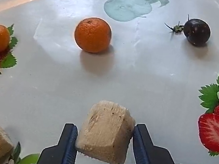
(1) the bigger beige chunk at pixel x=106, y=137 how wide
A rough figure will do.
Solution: 28 millimetres
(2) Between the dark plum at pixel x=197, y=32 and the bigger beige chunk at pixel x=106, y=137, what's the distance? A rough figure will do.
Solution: 144 millimetres
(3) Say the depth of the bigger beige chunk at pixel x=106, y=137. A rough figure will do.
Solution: 106 millimetres
